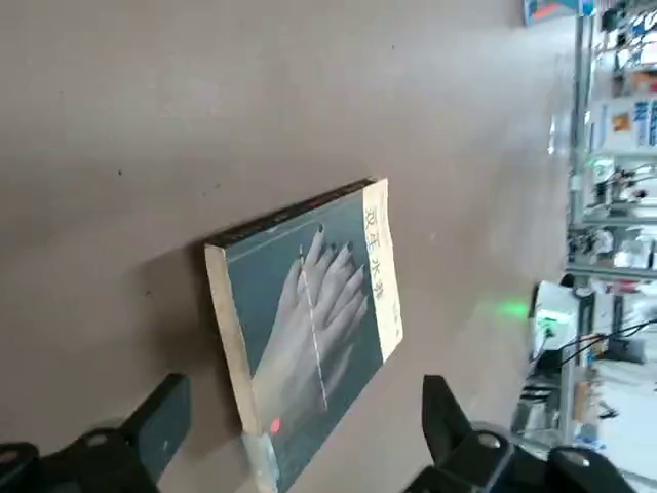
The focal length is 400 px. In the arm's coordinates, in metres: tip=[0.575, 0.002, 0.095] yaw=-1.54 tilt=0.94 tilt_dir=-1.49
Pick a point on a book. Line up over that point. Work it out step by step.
Book: pixel (302, 277)
Spot straight below the gripper: (170, 336)
Offset right in the picture ≈ 0.075 m
Offset up in the picture ≈ 0.026 m
Picture right, in the arm's axes = (cos(yaw), sin(yaw)) = (cos(-1.54), sin(-1.54)) = (0.031, -1.000)
Picture up, in the arm's axes = (-sin(yaw), cos(yaw)) = (1.000, 0.031)
Move = offset right × picture right + offset up × picture up = 0.075 × (0.031, -1.000) + 0.026 × (1.000, 0.031) = (0.028, -0.074) m
Target = tip + move = (0.575, 0.002) + (0.028, -0.074) = (0.603, -0.072) m
Length of the move = √(0.028² + (-0.074)²) = 0.079 m
Already lined up (within 0.02 m)? 0.079 ≥ 0.02, so no
